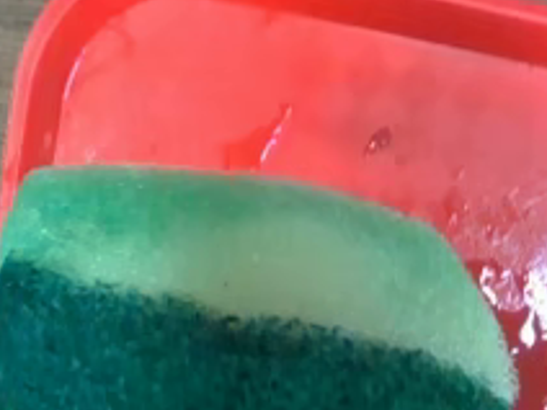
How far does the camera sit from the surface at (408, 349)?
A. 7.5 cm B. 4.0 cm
A. 7.5 cm
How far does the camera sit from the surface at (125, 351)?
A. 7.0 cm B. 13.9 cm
A. 7.0 cm
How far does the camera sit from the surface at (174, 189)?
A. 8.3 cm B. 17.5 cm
A. 8.3 cm
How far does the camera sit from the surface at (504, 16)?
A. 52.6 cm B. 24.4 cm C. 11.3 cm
B. 24.4 cm
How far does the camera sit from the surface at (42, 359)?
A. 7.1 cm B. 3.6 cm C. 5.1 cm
A. 7.1 cm
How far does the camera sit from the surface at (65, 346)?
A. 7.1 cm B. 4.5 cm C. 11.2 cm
A. 7.1 cm
